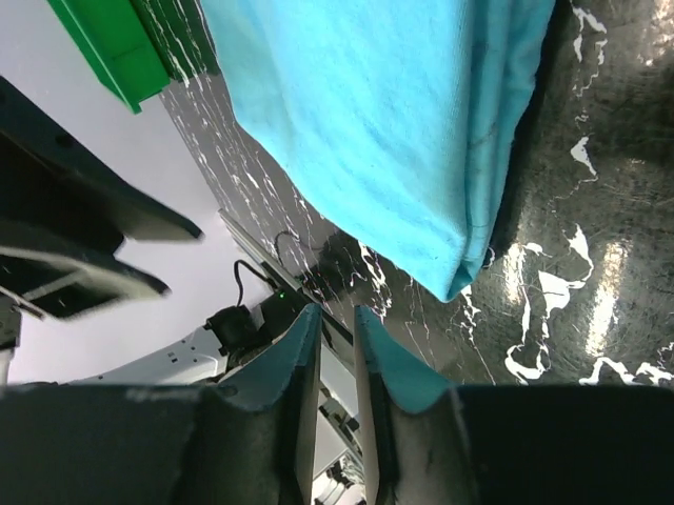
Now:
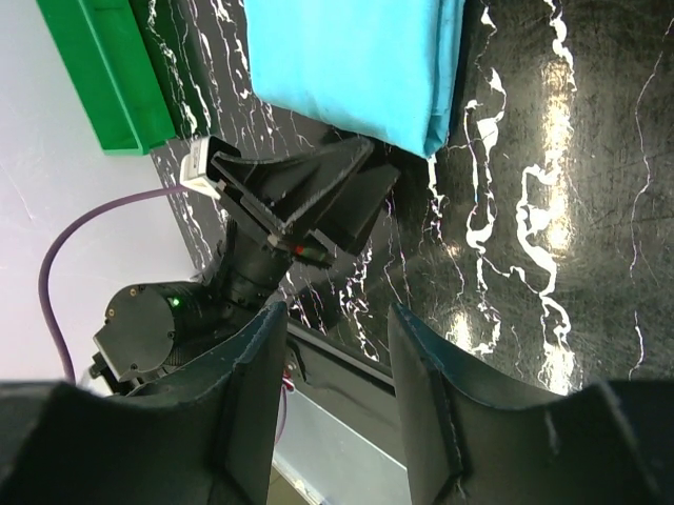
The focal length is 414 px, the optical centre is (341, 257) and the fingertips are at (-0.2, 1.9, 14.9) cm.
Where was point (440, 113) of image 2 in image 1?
[472, 259]
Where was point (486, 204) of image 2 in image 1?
[536, 351]
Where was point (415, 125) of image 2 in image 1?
[437, 268]
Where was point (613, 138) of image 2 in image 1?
out of view
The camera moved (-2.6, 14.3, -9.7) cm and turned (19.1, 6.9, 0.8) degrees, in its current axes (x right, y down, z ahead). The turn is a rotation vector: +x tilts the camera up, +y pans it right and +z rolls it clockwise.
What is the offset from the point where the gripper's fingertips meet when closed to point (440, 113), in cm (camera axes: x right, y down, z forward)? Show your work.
Match in image 1: (472, 259)
Lens distortion: small
Without the rotation = (472, 259) rotated by (-19.1, -6.9, -0.8) degrees = (425, 399)
Disparity in y = 399 - 113 = 286 px
Pixels from centre = 399 - 257 = 142 px
Depth = (focal length × move down - pixels from centre × move ahead) / disparity = (414 × 14.3 - 142 × (-9.7)) / 286 = (5920.2 - (-1377.4)) / 286 = 7297.6 / 286 = 25.5 cm
Right of the camera = (x - centre x) × depth / focal length = (440 - 341) × 25.5 / 414 = 6.1 cm
Down from the camera = (y - centre y) × depth / focal length = (113 - 257) × 25.5 / 414 = -8.9 cm
Offset = (right, down, depth) - fingertips = (6.1, -8.9, 25.5) - (-0.2, 1.9, 14.9) = (6.3, -10.8, 10.6) cm
Would the fingertips close on that exact spot? no
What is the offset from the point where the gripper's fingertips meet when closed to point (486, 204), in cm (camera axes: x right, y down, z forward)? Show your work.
Match in image 1: (536, 351)
Lens distortion: small
Without the rotation = (536, 351) rotated by (-19.1, -6.9, -0.8) degrees = (503, 502)
Disparity in y = 502 - 204 = 298 px
Pixels from centre = 502 - 257 = 245 px
Depth = (focal length × move down - pixels from centre × move ahead) / disparity = (414 × 14.3 - 245 × (-9.7)) / 298 = (5920.2 - (-2376.5)) / 298 = 8296.7 / 298 = 27.8 cm
Right of the camera = (x - centre x) × depth / focal length = (486 - 341) × 27.8 / 414 = 9.7 cm
Down from the camera = (y - centre y) × depth / focal length = (204 - 257) × 27.8 / 414 = -3.6 cm
Offset = (right, down, depth) - fingertips = (9.7, -3.6, 27.8) - (-0.2, 1.9, 14.9) = (9.9, -5.5, 12.9) cm
Would the fingertips close on that exact spot? no
